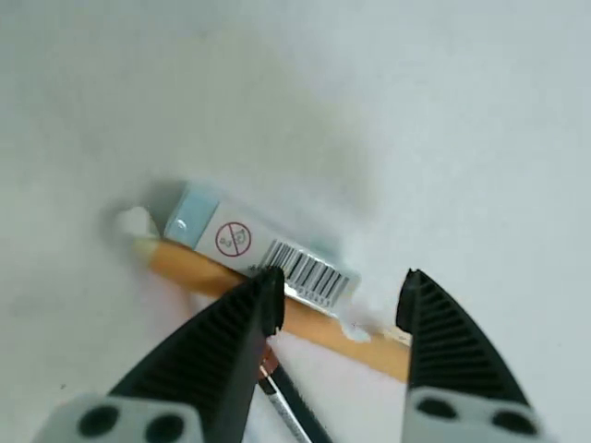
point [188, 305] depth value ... 5.8 in
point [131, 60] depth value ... 4.8 in
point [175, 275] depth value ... 5.4 in
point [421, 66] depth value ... 6.2 in
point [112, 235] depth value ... 5.3 in
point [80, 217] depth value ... 5.1 in
